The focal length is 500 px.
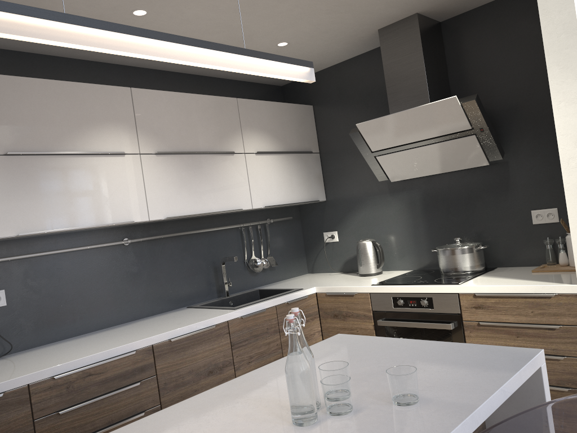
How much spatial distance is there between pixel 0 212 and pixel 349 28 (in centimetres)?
227

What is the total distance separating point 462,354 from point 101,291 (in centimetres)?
221

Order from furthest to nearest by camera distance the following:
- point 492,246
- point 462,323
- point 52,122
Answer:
1. point 492,246
2. point 462,323
3. point 52,122

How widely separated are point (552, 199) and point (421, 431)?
2.31 meters

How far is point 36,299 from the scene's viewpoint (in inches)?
108

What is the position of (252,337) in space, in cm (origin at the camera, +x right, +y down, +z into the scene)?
(-22, 74, 304)

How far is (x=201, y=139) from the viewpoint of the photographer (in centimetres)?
327

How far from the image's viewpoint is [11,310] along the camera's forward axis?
266 cm

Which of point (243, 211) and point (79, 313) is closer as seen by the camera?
point (79, 313)

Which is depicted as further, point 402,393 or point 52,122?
point 52,122

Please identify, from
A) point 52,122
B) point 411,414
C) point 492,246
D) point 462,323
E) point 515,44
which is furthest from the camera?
point 492,246

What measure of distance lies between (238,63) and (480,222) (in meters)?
2.45

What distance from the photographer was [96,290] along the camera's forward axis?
118 inches

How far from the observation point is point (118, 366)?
2424mm

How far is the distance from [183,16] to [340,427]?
7.43ft

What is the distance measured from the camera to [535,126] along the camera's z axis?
2.98 m

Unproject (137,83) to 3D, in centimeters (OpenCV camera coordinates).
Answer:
(-101, -89, 334)

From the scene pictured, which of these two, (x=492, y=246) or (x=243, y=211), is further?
(x=243, y=211)

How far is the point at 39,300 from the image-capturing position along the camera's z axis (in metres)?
2.76

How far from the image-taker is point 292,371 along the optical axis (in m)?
1.21

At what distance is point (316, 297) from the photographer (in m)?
3.53

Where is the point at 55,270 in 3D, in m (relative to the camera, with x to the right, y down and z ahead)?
(-1.32, 0.31, 2.84)

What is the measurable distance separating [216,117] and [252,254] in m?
1.10
